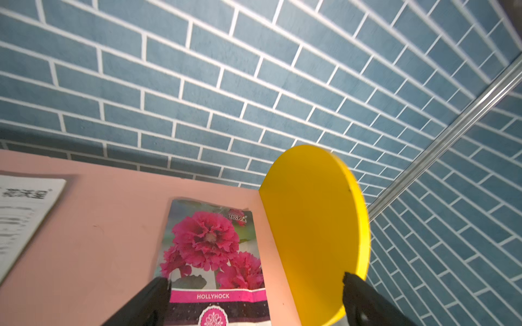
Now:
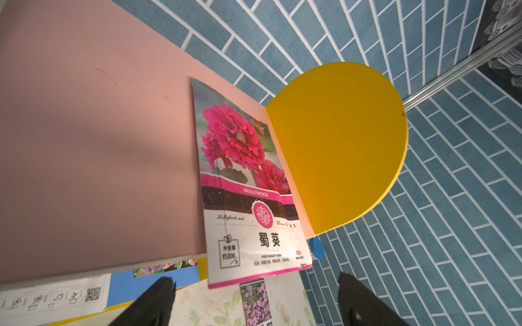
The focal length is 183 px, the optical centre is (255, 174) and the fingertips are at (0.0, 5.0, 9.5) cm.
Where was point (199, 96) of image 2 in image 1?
[174, 214]
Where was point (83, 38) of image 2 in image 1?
[93, 205]
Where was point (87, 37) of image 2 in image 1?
[96, 203]
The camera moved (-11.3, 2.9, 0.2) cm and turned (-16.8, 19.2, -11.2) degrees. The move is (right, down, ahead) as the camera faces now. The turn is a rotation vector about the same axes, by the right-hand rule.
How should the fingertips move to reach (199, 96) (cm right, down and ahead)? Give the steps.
In image 1: (174, 214)
Lens distortion: small
Without the rotation = (174, 214) rotated by (16.8, -19.2, 11.2) degrees = (83, 135)
Disparity in x = 83 - 199 = -116 px
Pixels from centre = 83 - 255 = -172 px
Depth = (focal length × move right - pixels from centre × move ahead) / disparity = (183 × (-11.3) - (-172) × 0.2) / (-116) = (-2067.9 - (-34.4)) / (-116) = -2033.5 / (-116) = 17.5 cm
Right of the camera ≈ -5.4 cm
Down from the camera ≈ -7.0 cm
Offset = (right, down, depth) - fingertips = (-5.4, -7.0, 17.5) - (0.0, 5.0, 9.5) = (-5.4, -12.0, 8.0) cm
Is that point where the fingertips would close? no
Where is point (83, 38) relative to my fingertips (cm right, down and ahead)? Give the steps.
In image 1: (93, 205)
Lens distortion: small
Without the rotation = (93, 205) rotated by (16.8, -19.2, 11.2) degrees = (-77, 94)
Disparity in x = -77 - 83 = -160 px
Pixels from centre = -77 - 255 = -332 px
Depth = (focal length × move right - pixels from centre × move ahead) / disparity = (183 × (-11.3) - (-332) × 0.2) / (-160) = (-2067.9 - (-66.4)) / (-160) = -2001.5 / (-160) = 12.5 cm
Right of the camera ≈ -11.7 cm
Down from the camera ≈ -8.7 cm
Offset = (right, down, depth) - fingertips = (-11.7, -8.7, 12.5) - (0.0, 5.0, 9.5) = (-11.7, -13.7, 3.0) cm
Is that point where the fingertips would close? no
